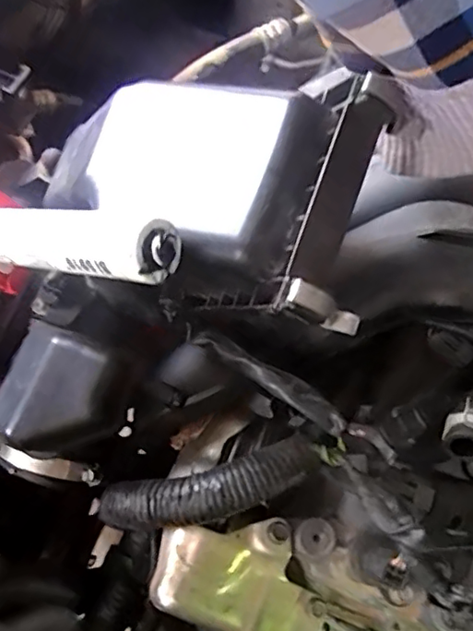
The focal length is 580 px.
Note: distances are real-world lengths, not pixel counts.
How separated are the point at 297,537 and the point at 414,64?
25.6 centimetres

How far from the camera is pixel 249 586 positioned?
1.096 feet

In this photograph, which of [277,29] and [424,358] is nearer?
[424,358]

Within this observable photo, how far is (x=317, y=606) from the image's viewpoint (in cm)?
35.0

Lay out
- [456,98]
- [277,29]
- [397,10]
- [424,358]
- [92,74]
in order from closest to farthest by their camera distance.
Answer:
[397,10]
[456,98]
[424,358]
[277,29]
[92,74]

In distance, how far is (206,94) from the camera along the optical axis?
31.2 cm

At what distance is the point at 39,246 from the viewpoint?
29.6 centimetres

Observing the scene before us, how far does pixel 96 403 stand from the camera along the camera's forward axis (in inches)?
11.75

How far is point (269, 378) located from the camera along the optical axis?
0.32m

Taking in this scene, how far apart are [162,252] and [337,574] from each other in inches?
9.04

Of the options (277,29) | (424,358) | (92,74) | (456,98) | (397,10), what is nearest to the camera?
(397,10)

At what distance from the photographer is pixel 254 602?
0.34 m

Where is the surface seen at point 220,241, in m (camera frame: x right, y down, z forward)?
(-0.008, -0.035, 0.278)

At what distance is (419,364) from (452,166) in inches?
5.10

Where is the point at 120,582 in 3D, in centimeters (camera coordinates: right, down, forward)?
(-9.4, 21.5, 45.0)

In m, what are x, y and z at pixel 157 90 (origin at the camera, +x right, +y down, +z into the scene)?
(-0.044, -0.122, 0.323)

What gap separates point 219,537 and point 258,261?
6.51 inches

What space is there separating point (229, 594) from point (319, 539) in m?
0.06

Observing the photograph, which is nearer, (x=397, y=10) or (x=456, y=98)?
(x=397, y=10)

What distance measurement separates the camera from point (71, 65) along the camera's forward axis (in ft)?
2.12

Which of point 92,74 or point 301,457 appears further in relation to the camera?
point 92,74

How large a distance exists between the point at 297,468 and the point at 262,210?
13.9 cm

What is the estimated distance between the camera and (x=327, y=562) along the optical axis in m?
0.35
